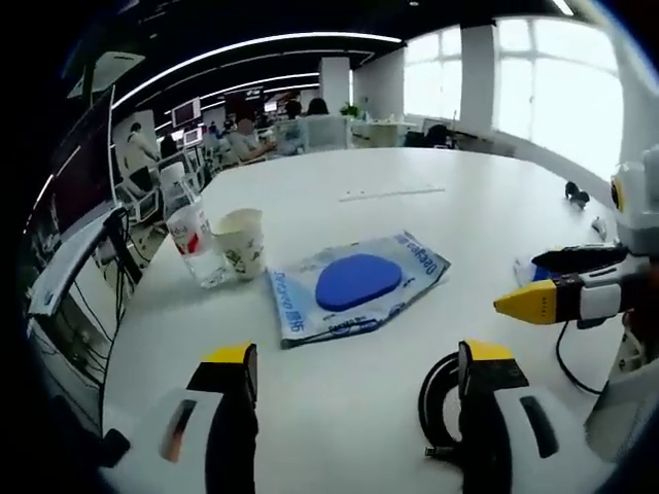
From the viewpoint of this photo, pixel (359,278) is 26 centimetres away.
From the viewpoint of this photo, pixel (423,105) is 319 centimetres away.
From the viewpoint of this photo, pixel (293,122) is 240 centimetres away.
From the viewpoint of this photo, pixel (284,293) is 25 centimetres away.
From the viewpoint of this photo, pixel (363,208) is 45 centimetres away.
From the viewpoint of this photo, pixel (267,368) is 18 centimetres away.
